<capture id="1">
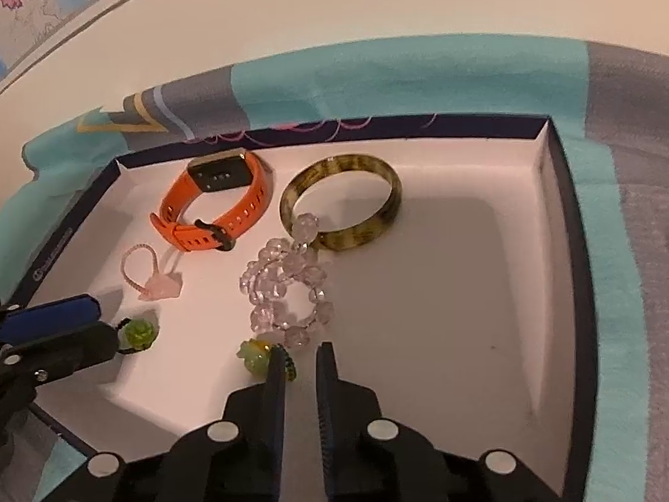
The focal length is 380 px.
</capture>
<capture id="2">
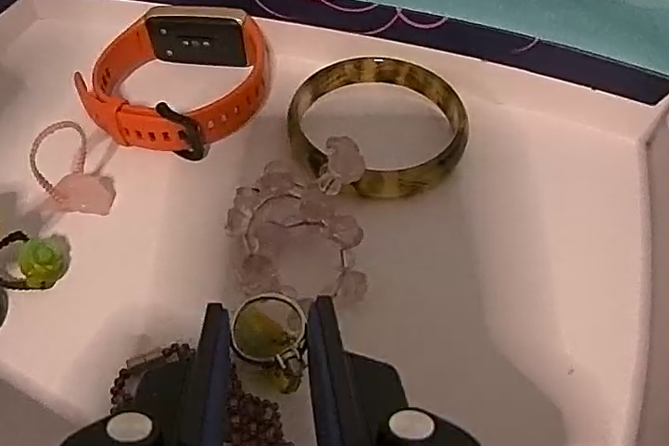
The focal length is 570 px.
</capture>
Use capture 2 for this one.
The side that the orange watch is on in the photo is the left.
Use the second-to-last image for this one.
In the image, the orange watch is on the left.
